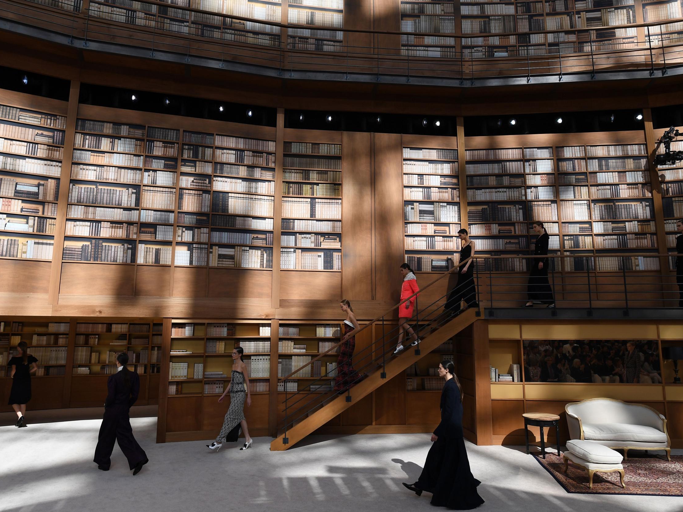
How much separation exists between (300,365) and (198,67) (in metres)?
4.76

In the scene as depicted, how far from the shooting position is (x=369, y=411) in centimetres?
669

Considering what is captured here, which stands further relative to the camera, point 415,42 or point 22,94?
point 415,42

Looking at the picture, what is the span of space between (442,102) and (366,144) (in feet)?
4.99

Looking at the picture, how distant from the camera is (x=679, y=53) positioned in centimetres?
737

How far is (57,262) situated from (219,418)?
3.13 metres

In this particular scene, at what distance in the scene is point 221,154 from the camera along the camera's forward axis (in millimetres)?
6825

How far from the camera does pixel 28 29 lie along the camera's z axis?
5574 mm

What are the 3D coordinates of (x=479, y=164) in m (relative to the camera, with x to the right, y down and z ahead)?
(2.34, -1.56, 7.50)

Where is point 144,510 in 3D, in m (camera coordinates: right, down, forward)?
(-1.73, 2.23, 3.76)

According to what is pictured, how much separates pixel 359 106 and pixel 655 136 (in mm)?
4912

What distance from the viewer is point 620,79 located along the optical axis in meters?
6.98

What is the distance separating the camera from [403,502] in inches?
158

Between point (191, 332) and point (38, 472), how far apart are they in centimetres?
237

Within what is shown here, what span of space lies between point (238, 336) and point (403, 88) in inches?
188

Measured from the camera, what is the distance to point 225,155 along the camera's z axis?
684 centimetres

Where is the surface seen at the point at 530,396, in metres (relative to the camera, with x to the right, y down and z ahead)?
(2.60, 1.94, 6.09)

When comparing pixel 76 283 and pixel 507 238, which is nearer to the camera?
pixel 76 283

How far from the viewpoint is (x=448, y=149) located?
753cm

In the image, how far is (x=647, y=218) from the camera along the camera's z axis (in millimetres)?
7186
